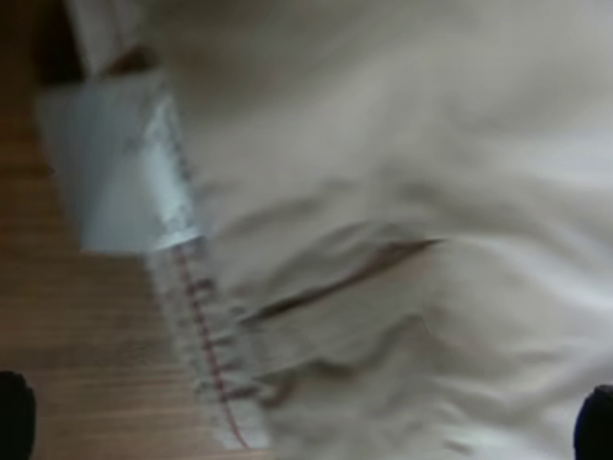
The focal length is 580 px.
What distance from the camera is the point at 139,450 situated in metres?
0.206

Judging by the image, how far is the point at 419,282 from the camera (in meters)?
0.185

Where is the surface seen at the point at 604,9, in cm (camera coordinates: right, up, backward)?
(8.0, 5.9, -15.0)

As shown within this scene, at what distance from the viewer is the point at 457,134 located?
0.162m

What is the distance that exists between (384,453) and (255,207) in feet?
0.375

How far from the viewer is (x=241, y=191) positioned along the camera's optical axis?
163 mm

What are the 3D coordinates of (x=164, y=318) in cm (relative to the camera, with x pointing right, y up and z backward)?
(-4.4, -2.7, -18.0)

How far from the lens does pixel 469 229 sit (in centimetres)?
17.8

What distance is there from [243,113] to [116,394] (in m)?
0.104

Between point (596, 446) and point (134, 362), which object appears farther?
point (134, 362)

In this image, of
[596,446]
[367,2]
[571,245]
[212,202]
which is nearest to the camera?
[596,446]

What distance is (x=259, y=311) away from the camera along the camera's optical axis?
183 mm

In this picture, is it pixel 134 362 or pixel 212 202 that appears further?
pixel 134 362

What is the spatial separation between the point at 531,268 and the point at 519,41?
2.92 inches

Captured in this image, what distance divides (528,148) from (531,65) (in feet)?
0.081

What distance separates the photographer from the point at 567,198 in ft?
0.580

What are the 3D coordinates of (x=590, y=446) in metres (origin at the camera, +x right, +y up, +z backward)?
(0.045, -0.035, -0.093)

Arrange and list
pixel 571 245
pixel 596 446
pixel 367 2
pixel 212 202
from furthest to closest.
pixel 571 245, pixel 212 202, pixel 367 2, pixel 596 446

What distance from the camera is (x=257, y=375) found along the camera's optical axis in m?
0.196

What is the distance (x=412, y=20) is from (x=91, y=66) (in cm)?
8.2

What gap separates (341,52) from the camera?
14.8cm

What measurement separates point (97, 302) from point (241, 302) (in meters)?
0.043
